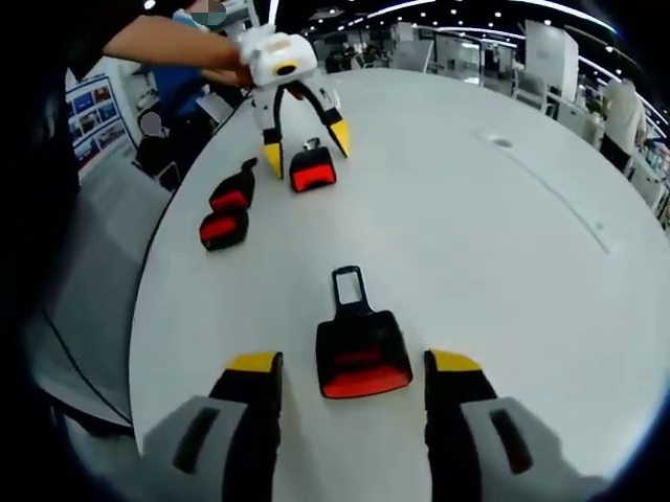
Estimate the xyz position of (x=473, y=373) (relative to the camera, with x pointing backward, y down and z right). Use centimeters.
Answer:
(-7.2, 5.0, 5.5)

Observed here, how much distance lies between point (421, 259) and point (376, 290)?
0.045 meters

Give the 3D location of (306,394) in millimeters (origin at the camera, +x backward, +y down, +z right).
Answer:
(-120, 89, -24)

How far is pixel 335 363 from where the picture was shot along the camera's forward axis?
10.2 cm

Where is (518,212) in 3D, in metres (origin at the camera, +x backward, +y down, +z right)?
(-0.179, -0.047, 0.188)

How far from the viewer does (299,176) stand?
0.741 feet

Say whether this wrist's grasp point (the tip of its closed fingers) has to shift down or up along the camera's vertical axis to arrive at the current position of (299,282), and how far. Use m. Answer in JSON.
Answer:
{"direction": "up", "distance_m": 0.041}

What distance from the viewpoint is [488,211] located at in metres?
0.187

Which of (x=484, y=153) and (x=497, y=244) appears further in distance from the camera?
(x=484, y=153)

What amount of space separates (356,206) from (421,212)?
0.211 ft

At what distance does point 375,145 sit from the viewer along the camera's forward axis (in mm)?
297

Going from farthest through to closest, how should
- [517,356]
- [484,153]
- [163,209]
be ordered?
[163,209] → [484,153] → [517,356]

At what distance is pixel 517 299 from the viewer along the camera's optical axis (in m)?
0.129

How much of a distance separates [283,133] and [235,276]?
1.184ft

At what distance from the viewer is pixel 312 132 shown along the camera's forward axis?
378 millimetres

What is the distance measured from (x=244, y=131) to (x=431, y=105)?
1.673 ft

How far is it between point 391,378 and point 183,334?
7.24 inches

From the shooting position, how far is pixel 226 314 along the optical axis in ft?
0.542

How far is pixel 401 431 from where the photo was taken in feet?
0.318

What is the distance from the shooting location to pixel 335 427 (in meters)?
0.105

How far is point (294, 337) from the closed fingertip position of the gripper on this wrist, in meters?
0.044

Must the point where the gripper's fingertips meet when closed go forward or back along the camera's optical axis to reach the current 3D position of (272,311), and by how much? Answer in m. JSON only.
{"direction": "forward", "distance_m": 0.036}

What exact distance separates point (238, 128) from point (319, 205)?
589mm

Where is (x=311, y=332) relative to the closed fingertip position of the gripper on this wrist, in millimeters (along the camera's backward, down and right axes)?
(-21, -9, -26)

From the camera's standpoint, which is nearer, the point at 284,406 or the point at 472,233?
the point at 284,406

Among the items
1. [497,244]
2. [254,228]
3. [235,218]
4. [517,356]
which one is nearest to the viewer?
[517,356]
